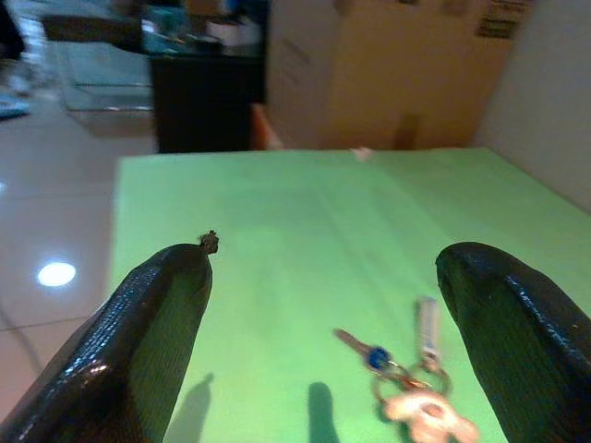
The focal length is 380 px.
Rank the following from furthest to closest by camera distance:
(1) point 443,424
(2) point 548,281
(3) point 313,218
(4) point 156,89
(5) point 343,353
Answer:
(4) point 156,89 > (3) point 313,218 > (5) point 343,353 > (1) point 443,424 > (2) point 548,281

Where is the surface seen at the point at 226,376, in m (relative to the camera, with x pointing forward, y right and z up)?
(0.265, -0.052, -0.107)

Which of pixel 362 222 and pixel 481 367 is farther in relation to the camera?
pixel 362 222

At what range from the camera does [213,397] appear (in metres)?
0.252

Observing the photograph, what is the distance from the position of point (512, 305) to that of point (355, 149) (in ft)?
1.781

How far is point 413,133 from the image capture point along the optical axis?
26.25 inches

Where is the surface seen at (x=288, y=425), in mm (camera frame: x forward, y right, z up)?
(246, -8, -132)

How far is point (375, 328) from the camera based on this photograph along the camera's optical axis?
31.9 centimetres

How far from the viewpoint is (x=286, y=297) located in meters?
0.332

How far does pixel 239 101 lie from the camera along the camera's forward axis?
90.6cm

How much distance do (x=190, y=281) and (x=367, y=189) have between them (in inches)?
17.27

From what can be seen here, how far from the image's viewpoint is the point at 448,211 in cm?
49.2

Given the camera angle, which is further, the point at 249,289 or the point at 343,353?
the point at 249,289

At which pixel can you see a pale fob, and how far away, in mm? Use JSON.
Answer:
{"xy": [421, 406], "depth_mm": 244}

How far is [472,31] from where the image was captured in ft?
1.910

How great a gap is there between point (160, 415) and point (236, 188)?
1.312ft

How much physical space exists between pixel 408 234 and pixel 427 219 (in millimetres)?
51

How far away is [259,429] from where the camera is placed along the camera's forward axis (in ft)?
0.790
